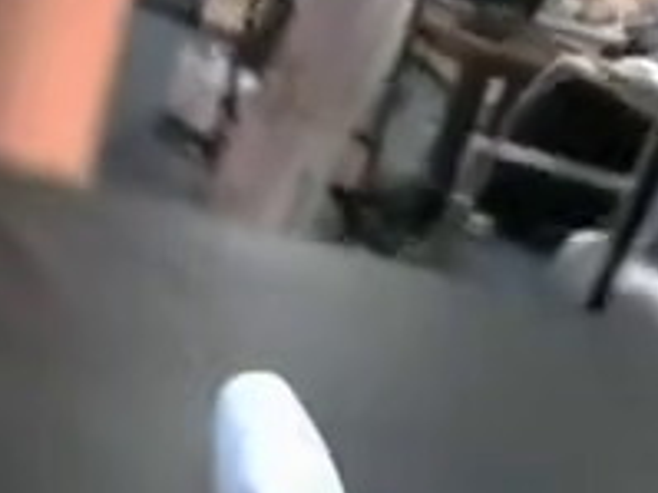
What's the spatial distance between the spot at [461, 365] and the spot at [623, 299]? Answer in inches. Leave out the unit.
95.8
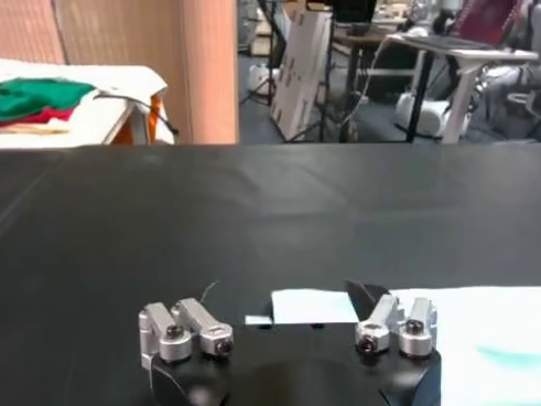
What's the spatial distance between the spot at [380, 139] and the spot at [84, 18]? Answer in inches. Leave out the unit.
83.9
